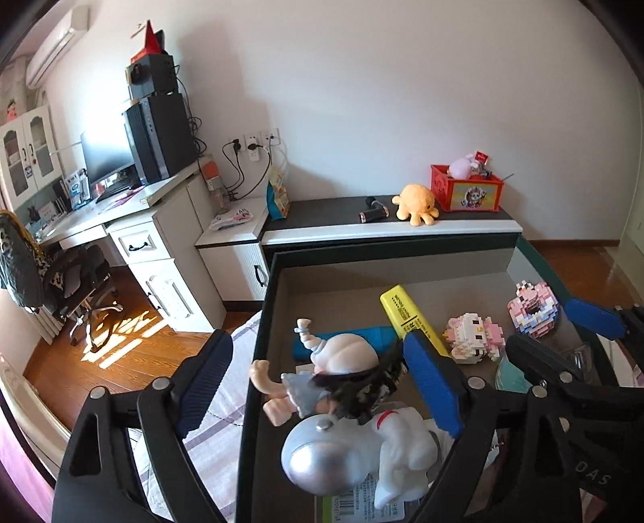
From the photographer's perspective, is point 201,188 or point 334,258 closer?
point 334,258

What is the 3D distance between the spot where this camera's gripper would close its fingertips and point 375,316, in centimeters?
11.3

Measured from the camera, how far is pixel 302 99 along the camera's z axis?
0.935 m

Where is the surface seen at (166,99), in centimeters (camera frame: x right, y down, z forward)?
(-63.3, -69.8, 72.9)

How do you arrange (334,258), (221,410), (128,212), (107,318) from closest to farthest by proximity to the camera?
1. (221,410)
2. (334,258)
3. (128,212)
4. (107,318)

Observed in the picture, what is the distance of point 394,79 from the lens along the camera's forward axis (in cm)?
84.6

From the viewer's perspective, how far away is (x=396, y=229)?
911mm

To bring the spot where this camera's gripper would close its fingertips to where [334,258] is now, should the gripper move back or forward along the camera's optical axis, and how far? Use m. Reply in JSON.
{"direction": "forward", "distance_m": 0.106}

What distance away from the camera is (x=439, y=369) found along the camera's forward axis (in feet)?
0.253

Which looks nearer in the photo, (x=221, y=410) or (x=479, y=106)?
(x=221, y=410)

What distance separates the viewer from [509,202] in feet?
3.722

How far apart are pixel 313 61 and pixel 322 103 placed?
0.213m

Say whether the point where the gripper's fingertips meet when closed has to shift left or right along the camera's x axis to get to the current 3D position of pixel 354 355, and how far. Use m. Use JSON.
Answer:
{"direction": "right", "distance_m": 0.022}

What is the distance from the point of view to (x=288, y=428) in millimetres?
140

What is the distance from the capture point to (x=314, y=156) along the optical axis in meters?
1.105

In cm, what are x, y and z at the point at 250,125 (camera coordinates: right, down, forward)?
(-30.8, -65.9, 101.2)

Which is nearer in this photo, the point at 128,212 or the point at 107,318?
the point at 128,212

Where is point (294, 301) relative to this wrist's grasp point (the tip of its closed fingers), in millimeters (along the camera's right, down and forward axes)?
(-22, 2, 118)

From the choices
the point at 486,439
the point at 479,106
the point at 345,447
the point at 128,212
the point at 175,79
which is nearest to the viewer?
the point at 486,439

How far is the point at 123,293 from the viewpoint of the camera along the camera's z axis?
146.0 cm

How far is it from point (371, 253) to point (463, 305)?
0.112m

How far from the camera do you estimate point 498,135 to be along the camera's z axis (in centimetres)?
91.9

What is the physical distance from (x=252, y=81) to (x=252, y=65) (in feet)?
0.277

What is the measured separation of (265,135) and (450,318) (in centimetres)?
113.0

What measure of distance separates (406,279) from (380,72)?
106.9 centimetres

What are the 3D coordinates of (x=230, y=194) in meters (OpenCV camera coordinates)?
(-0.448, -0.368, 1.205)

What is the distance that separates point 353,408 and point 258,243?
2.958 ft
